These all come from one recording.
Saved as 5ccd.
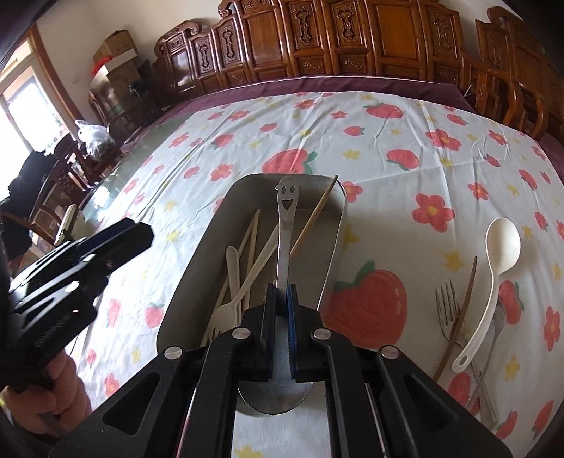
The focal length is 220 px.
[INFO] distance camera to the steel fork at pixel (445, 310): 14.8 centimeters
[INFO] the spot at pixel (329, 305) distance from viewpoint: 18.5 centimeters
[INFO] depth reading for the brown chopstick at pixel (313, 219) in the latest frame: 18.9 centimeters
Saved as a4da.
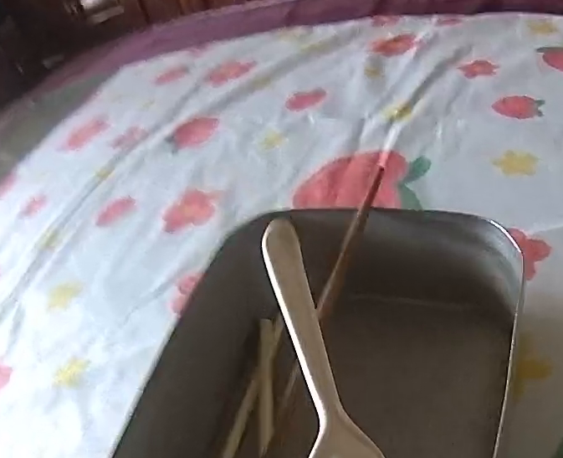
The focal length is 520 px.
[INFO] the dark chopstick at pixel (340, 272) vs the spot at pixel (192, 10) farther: the spot at pixel (192, 10)
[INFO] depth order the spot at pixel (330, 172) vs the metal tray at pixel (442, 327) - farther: the spot at pixel (330, 172)
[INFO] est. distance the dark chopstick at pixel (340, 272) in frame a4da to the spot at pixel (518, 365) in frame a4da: 8.5 centimeters
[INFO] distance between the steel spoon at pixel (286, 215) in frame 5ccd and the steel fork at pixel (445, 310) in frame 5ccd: 16.9 centimeters
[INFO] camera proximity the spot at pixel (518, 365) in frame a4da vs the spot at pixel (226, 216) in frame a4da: the spot at pixel (518, 365) in frame a4da
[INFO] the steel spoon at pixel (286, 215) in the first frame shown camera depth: 15.3 centimeters
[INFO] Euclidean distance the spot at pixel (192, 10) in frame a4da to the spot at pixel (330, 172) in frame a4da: 122.4 centimeters
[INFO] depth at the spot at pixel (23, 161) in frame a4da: 59.3 centimeters
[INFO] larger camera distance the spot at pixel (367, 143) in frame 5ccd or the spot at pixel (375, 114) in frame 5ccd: the spot at pixel (375, 114) in frame 5ccd
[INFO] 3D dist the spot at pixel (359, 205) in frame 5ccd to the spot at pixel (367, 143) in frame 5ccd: 13.1 centimeters
